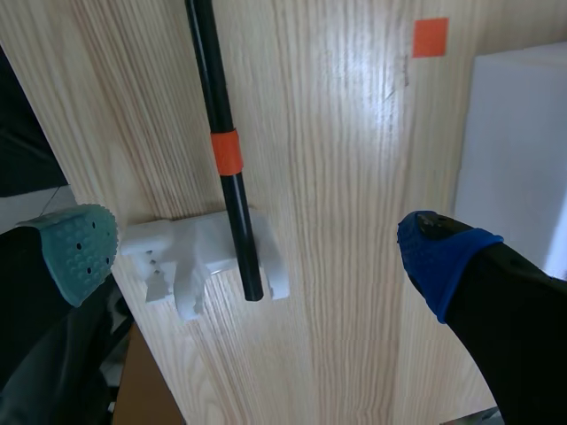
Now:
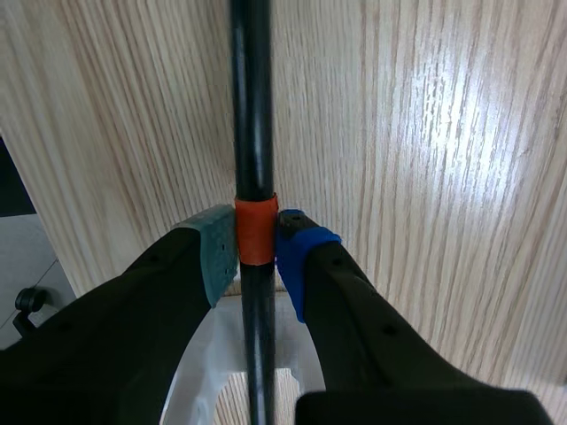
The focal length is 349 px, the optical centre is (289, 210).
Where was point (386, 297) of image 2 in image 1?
[315, 202]
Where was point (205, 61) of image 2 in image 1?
[175, 46]
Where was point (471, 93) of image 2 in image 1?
[350, 58]
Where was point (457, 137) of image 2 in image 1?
[345, 87]
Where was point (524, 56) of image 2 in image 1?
[378, 32]
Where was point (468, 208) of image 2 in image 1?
[360, 135]
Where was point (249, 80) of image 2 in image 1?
[208, 57]
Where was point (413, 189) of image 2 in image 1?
[322, 124]
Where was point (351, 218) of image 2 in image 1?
[283, 148]
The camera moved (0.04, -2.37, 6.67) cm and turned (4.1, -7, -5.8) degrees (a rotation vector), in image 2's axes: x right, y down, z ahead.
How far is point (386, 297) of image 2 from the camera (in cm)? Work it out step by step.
Same point in image 1: (315, 202)
Lens distortion: small
With the camera's turn undone = (315, 202) rotated by (-4.1, 7, 5.8) degrees = (358, 232)
Disparity in y = 232 - 297 = -65 px
Pixels from centre = 232 - 210 = 22 px
Depth = (focal length * move down - pixels from centre * move ahead) / disparity = (349 * (-2.37) - 22 * 6.67) / (-65) = (-827.13 - 146.74) / (-65) = -973.87 / (-65) = 15.0 cm
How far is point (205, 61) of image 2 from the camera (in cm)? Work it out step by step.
Same point in image 1: (175, 46)
Lens distortion: small
With the camera's turn undone = (175, 46) rotated by (-4.1, 7, 5.8) degrees = (238, 72)
Disparity in x = 238 - 205 = 33 px
Pixels from centre = 238 - 289 = -51 px
Depth = (focal length * move right - pixels from centre * move ahead) / disparity = (349 * 0.04 - (-51) * 6.67) / 33 = (13.96 - (-340.17)) / 33 = 354.13 / 33 = 10.7 cm
